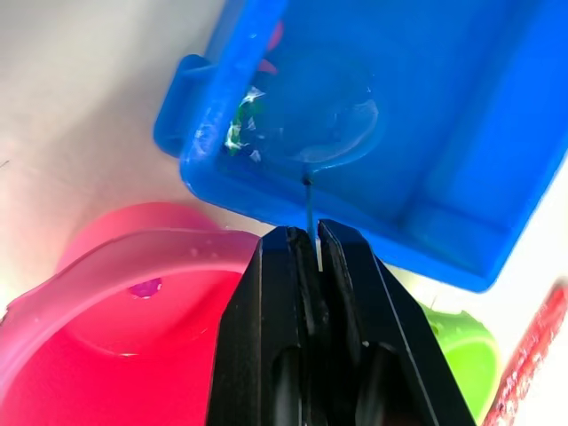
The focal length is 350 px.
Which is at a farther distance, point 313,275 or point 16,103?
point 16,103

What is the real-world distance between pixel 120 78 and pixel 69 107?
0.027m

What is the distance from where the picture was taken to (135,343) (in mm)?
188

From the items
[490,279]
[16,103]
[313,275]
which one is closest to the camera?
[313,275]

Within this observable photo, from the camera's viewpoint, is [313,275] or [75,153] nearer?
[313,275]

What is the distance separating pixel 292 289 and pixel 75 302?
58 millimetres

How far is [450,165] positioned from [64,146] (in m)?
0.241

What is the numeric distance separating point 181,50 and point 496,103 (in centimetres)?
20.9

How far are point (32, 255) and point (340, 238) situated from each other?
169 millimetres

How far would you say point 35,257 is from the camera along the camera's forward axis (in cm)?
17.3

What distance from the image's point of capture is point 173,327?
0.637 feet

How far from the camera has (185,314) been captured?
0.193 meters

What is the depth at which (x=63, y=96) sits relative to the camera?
16.0 centimetres

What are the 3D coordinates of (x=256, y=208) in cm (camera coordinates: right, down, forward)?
(-0.9, -0.1, 12.0)

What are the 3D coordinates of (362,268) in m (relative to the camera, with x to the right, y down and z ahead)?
(0.015, 0.011, 0.067)

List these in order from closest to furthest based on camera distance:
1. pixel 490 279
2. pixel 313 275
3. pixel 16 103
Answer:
pixel 313 275, pixel 16 103, pixel 490 279

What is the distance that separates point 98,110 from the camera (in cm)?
16.7

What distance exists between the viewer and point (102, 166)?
0.175 metres

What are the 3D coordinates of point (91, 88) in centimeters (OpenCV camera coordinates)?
(-9.1, -5.8, 16.4)

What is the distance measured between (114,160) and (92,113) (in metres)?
0.024

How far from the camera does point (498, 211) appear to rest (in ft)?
0.721

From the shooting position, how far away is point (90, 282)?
8.8 cm
